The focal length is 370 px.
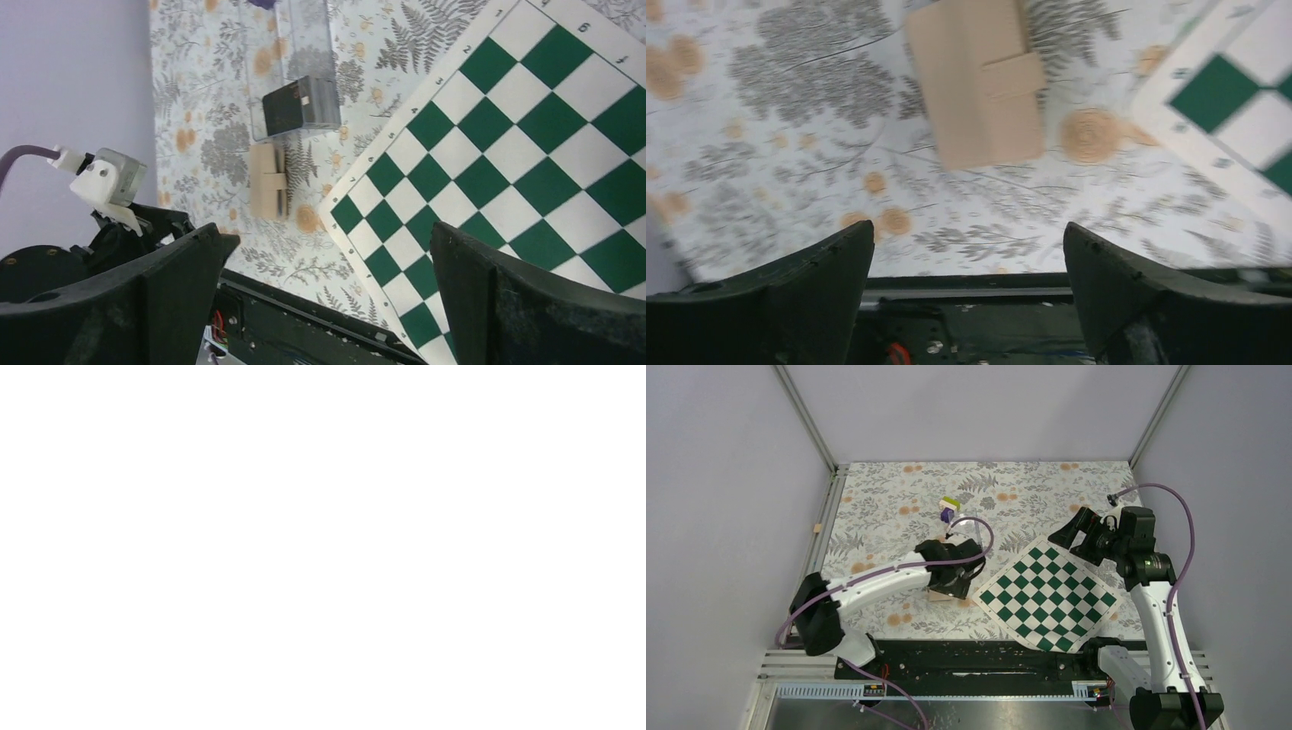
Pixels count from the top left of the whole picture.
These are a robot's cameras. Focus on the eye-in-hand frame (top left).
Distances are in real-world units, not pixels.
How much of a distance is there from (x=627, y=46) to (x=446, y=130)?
5.71 inches

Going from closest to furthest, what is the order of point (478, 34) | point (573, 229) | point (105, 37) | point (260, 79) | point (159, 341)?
point (159, 341)
point (573, 229)
point (478, 34)
point (260, 79)
point (105, 37)

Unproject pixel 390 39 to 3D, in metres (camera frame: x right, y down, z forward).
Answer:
(0.072, -0.153, 0.385)

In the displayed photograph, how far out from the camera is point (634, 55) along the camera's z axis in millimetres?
252

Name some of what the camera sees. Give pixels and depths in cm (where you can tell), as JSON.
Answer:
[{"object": "clear plastic case", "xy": [299, 45]}, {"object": "black credit cards", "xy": [300, 106], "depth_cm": 42.1}]

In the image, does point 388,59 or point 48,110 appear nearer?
point 388,59

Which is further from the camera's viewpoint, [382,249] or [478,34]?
[382,249]

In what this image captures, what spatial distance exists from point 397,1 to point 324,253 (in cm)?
31.0

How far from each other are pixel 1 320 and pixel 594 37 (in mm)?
352

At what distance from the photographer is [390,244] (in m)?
0.403

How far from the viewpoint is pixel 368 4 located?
0.401 m

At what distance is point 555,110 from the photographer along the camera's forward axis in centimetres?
28.7

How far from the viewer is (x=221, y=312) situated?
648 mm

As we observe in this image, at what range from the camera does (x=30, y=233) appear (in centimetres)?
72.2

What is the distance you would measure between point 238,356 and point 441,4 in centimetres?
61.3

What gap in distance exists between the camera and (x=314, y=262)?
49.0 centimetres

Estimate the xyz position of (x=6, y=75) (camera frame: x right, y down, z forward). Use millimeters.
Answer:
(-587, -199, 678)

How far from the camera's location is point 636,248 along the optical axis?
0.259m
